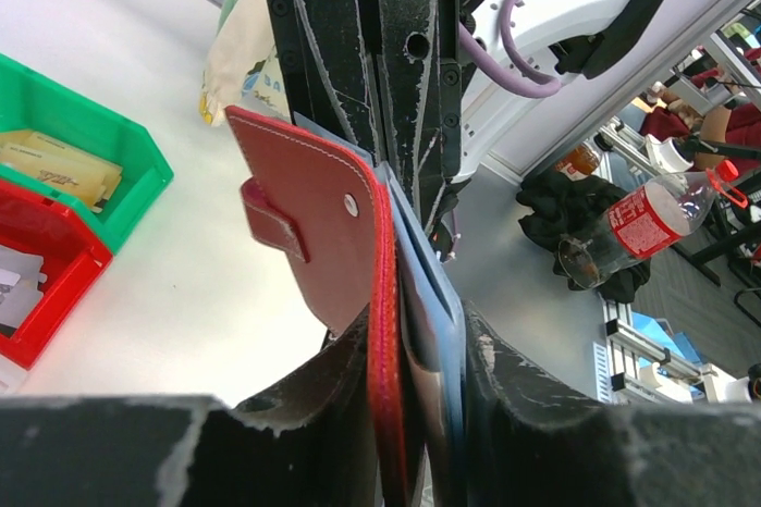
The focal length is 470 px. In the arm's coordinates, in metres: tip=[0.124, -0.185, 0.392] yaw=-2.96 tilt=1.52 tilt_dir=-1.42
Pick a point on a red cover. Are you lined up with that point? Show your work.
Red cover: at (314, 194)
Spot straight below the gripper: (205, 485)
Offset right in the picture ≈ -0.040 m (as if seen from straight overhead; perspective puts the point's pixel right of the landing spot)
Offset up in the picture ≈ 0.025 m
Picture right, in the arm's axes = (cos(yaw), sin(yaw)) = (cos(-2.96), sin(-2.96)) = (-0.984, -0.181)
Picture up, in the arm's axes = (-sin(yaw), cos(yaw)) = (0.181, -0.984)
Move = offset right × picture right + offset up × picture up = -0.040 × (-0.984, -0.181) + 0.025 × (0.181, -0.984) = (0.044, -0.017) m
New position = tip + move = (0.124, -0.185) + (0.044, -0.017) = (0.168, -0.202) m
Length of the move = √(0.044² + (-0.017)²) = 0.047 m
Lined up (within 0.02 m)? 0.047 ≥ 0.02, so no
